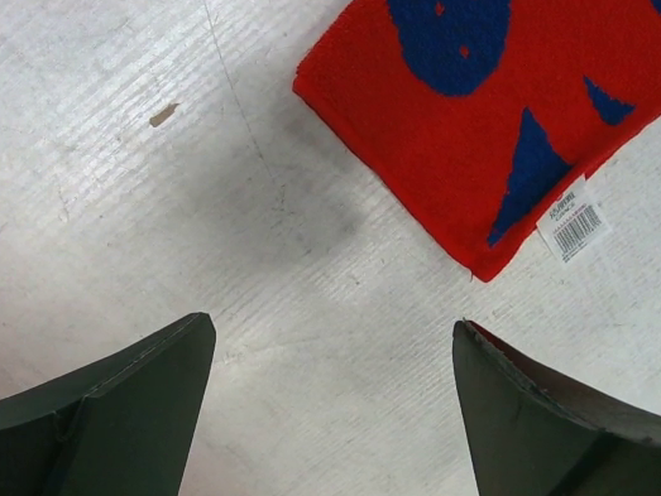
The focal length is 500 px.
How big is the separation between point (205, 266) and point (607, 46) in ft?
0.61

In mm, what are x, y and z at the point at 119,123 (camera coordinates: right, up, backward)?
(-77, 46, -186)

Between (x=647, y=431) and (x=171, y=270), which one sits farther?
(x=171, y=270)

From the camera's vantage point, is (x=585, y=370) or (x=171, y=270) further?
(x=585, y=370)

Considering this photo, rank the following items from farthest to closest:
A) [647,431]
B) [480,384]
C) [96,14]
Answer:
[96,14] > [480,384] > [647,431]

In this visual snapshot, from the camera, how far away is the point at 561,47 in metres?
0.20

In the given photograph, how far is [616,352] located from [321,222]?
0.578 ft

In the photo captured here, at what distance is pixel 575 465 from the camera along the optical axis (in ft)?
0.22

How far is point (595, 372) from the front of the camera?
258 mm

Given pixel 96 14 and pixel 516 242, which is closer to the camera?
pixel 96 14

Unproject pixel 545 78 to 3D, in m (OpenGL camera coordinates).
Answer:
(0.087, 0.068, -0.200)

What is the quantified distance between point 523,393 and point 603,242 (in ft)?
0.58

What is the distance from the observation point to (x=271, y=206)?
20.4 cm

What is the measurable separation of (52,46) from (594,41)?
0.20 m

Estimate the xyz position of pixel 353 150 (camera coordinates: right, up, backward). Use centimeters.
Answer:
(0.9, 3.9, -20.1)

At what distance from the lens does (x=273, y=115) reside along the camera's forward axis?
194 millimetres

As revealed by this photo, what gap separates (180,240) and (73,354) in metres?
0.07

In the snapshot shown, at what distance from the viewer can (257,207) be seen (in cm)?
20.3

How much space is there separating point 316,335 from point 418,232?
6.5cm

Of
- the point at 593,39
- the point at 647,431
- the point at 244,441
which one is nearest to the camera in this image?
the point at 647,431

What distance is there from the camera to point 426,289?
226 millimetres

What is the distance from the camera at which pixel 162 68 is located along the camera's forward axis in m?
0.18

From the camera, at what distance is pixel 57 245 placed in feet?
0.64
